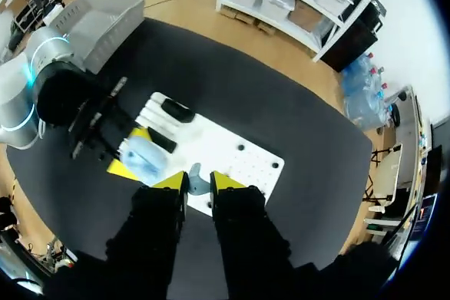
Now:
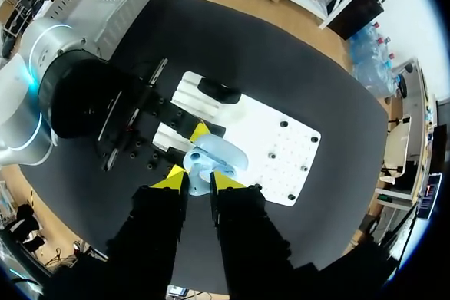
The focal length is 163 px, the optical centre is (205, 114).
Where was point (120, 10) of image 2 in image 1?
[110, 32]
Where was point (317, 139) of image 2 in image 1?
[278, 165]
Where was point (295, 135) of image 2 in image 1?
[253, 159]
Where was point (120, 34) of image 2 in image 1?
[109, 52]
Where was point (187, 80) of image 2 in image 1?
[154, 99]
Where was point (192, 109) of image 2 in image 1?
[155, 125]
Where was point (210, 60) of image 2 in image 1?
[178, 84]
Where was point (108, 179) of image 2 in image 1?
[79, 177]
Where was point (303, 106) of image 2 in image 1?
[266, 132]
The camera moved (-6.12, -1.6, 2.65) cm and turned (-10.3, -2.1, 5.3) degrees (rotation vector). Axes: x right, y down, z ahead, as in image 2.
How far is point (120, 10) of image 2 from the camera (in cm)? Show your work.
Match in image 1: (110, 32)
Lens distortion: too large to triangulate
Depth by eye ≈ 23.7 cm
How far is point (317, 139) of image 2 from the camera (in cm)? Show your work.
Match in image 1: (278, 165)
Lens distortion: too large to triangulate
Depth by eye ≈ 25.7 cm
